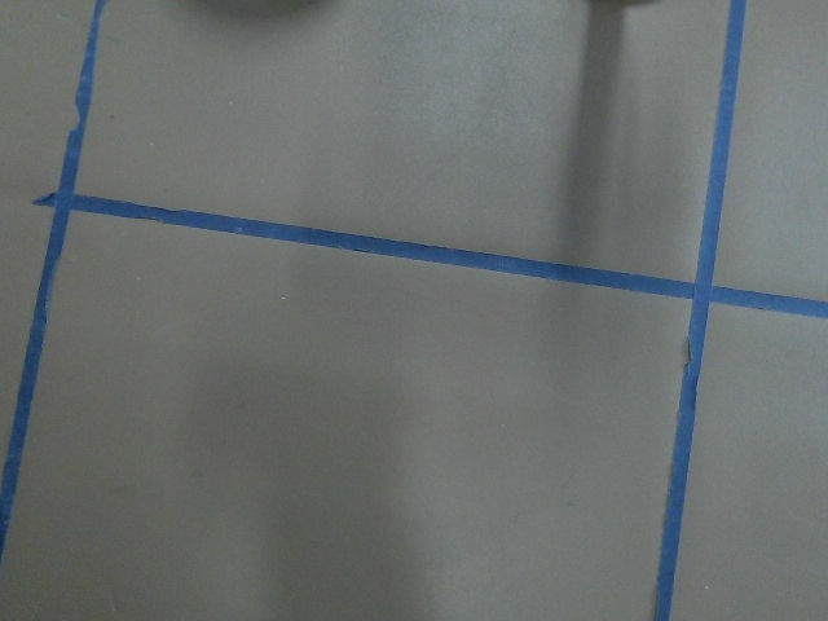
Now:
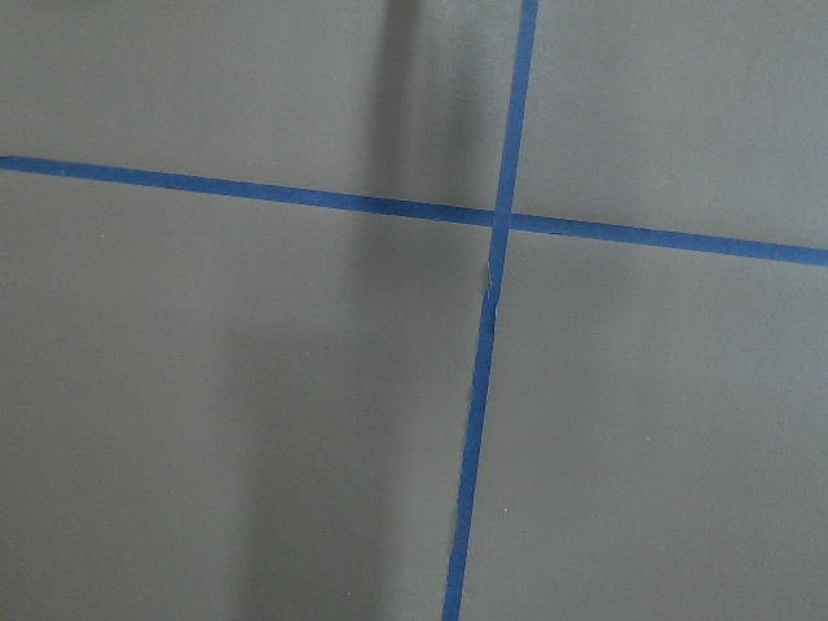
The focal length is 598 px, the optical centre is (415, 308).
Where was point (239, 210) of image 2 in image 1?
[431, 275]
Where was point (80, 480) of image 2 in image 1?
[261, 555]
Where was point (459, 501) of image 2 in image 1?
[659, 579]
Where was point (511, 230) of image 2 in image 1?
[712, 303]
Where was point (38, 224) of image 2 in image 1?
[214, 284]
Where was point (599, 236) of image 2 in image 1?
[800, 311]
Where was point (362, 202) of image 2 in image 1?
[559, 270]
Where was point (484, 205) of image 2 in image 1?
[684, 276]
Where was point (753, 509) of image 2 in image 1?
out of view
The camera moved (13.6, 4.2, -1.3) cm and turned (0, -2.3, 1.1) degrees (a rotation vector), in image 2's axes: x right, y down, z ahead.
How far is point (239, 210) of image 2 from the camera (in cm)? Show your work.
In image 1: (431, 275)
Lens distortion: small
With the camera's turn undone = (431, 275) rotated by (0, 2.3, -1.1) degrees = (454, 274)
Parallax in x = 454 - 239 = 215 px
Pixels from centre = 454 - 415 = 39 px
Depth = (focal length * move right - pixels from centre * move ahead) / parallax = (598 * 13.6 - 39 * (-1.3)) / 215 = (8132.8 - (-50.7)) / 215 = 8183.5 / 215 = 38.1 cm
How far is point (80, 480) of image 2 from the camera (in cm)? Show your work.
In image 1: (261, 555)
Lens distortion: small
With the camera's turn undone = (261, 555) rotated by (0, 2.3, -1.1) degrees = (291, 555)
Parallax in x = 291 - 80 = 211 px
Pixels from centre = 291 - 415 = -124 px
Depth = (focal length * move right - pixels from centre * move ahead) / parallax = (598 * 13.6 - (-124) * (-1.3)) / 211 = (8132.8 - 161.2) / 211 = 7971.6 / 211 = 37.8 cm
